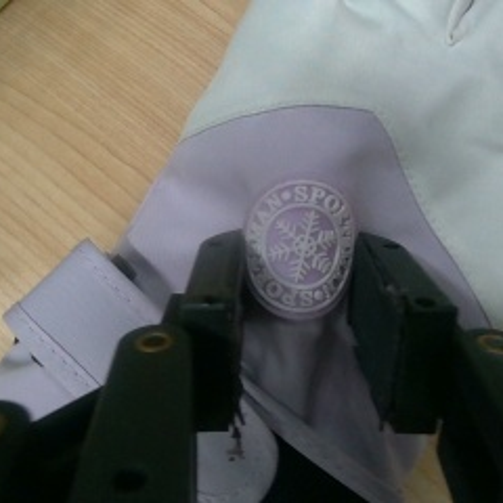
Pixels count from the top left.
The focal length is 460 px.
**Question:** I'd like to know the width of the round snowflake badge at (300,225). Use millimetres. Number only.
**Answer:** 23

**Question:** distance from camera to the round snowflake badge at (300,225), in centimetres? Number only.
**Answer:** 9.8

